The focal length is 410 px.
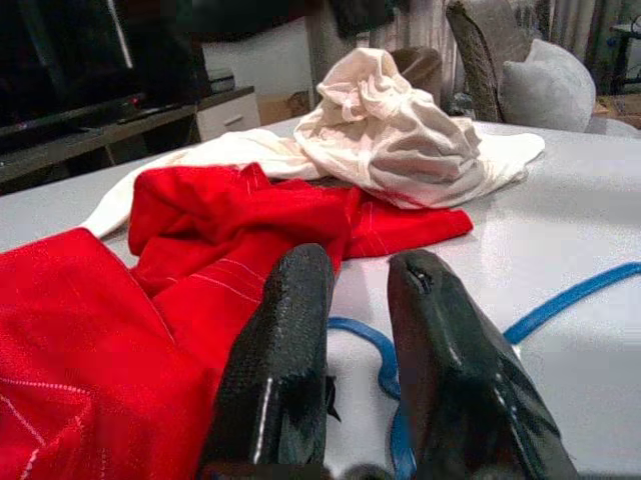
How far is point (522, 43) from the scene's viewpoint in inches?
39.75

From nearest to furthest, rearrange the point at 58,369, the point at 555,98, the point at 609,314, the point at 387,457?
1. the point at 58,369
2. the point at 387,457
3. the point at 609,314
4. the point at 555,98

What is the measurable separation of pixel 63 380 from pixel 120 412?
0.059 ft

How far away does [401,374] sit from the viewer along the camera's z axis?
0.087 meters

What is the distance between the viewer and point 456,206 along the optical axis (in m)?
0.347

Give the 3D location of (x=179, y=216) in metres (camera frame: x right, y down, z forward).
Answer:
(-0.105, -0.019, 0.298)

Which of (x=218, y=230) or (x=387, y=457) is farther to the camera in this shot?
(x=218, y=230)

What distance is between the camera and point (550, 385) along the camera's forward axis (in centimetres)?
17.6

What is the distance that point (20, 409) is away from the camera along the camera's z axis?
0.102 metres

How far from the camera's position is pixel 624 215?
0.300 metres

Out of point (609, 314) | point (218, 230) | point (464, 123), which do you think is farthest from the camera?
point (464, 123)

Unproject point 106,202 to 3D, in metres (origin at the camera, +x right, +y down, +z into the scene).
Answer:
(-0.220, -0.041, 0.411)

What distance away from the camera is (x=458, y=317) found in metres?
0.070

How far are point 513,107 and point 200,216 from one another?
0.855m

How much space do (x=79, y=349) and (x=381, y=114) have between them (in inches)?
13.15

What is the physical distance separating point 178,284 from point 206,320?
3.1 centimetres

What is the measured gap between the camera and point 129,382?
0.128 metres

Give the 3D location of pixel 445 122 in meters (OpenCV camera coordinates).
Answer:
(0.100, -0.098, 0.326)

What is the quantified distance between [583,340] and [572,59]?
1001 millimetres

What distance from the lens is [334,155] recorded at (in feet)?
1.384

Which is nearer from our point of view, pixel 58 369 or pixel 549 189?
pixel 58 369

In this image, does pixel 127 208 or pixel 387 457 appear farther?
pixel 127 208
